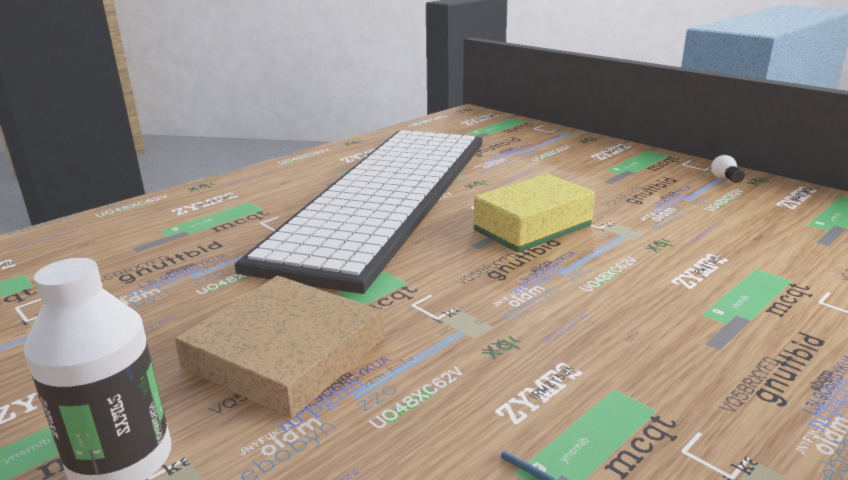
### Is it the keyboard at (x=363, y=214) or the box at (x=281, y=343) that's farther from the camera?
The keyboard.

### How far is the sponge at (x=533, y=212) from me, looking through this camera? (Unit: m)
Approx. 0.637 m.

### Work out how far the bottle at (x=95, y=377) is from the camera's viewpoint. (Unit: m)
Approx. 0.349 m.

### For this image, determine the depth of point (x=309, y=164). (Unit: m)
Approx. 0.888 m.

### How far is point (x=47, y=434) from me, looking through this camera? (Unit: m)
Approx. 0.427 m.

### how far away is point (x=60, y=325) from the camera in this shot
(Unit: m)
Approx. 0.344 m.

